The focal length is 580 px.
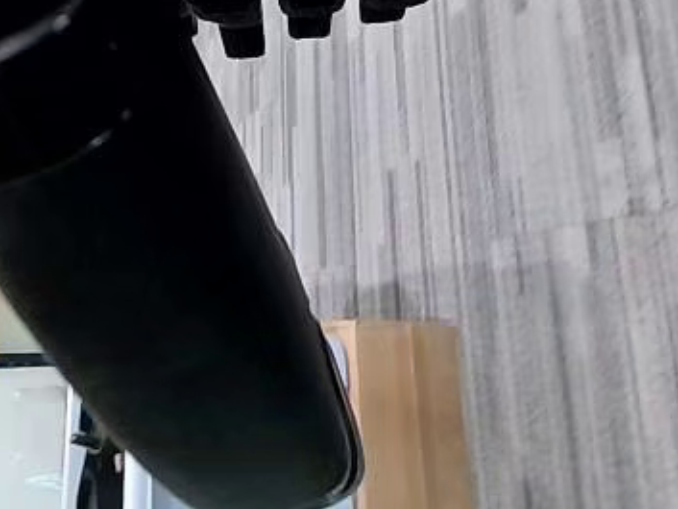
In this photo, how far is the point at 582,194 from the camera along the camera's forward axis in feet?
2.524

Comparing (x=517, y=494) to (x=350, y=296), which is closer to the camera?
(x=517, y=494)

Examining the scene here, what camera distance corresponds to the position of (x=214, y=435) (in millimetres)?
82

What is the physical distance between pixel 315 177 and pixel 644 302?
0.717m

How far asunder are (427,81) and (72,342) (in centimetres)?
99.0

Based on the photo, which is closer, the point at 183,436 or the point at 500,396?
the point at 183,436

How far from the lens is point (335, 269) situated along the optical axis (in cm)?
119.6

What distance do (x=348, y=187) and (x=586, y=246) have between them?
1.655ft

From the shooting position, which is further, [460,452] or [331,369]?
[460,452]

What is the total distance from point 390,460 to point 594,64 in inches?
22.20

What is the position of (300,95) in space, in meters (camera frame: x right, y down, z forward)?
(-0.093, -0.380, 1.347)

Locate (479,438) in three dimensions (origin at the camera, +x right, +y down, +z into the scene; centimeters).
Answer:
(18.8, 25.2, 88.5)

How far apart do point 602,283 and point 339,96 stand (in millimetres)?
665

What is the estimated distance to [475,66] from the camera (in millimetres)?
911

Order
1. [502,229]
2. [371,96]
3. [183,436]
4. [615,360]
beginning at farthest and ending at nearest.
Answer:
[371,96] → [502,229] → [615,360] → [183,436]

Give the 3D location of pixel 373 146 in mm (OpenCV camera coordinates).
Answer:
(62, -206, 1106)

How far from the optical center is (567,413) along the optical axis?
2.553ft

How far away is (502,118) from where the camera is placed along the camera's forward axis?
2.842 feet

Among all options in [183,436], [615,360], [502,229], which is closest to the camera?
[183,436]

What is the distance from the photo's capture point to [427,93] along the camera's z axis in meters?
0.991

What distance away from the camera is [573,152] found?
782mm

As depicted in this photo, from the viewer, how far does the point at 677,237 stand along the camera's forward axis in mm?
681

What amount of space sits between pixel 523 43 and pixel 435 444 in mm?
570
